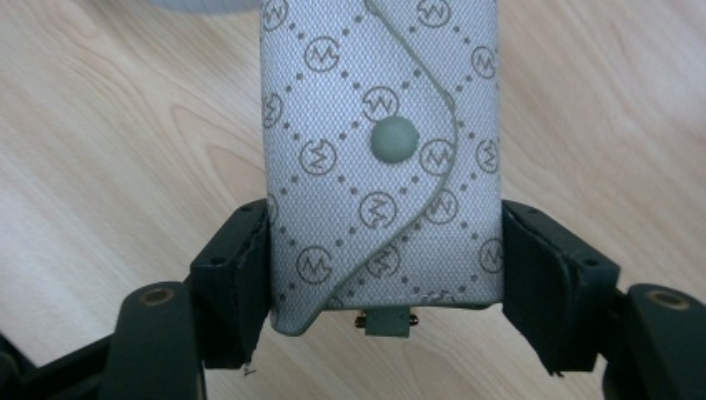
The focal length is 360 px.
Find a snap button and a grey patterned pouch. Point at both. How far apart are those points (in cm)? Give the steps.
Snap button: pixel (395, 139), depth ≈ 8.0 cm
Grey patterned pouch: pixel (382, 157), depth ≈ 8.1 cm
Offset across the image ≈ 0.5 cm
Depth offset = 8.1 - 8.0 = 0.1 cm
Total distance = √(offset across the image² + depth offset²) = √(0.5² + 0.1²) = 0.5 cm
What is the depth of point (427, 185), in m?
0.081
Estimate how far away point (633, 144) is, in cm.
21.9
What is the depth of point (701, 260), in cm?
22.1
